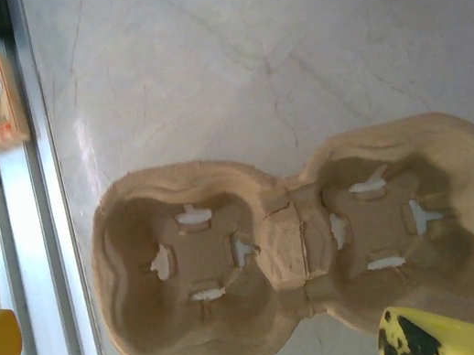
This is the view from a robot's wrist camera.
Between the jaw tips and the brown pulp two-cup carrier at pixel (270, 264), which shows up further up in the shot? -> In the shot, the brown pulp two-cup carrier at pixel (270, 264) appears further up.
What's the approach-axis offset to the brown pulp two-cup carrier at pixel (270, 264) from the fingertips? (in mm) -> Roughly 79 millimeters ahead of the tips.
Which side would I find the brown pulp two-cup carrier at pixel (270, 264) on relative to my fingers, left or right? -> Should be right.
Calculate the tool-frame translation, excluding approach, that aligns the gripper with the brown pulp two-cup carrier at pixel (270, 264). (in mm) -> It's 37 millimeters right and 41 millimeters down in the gripper's frame.
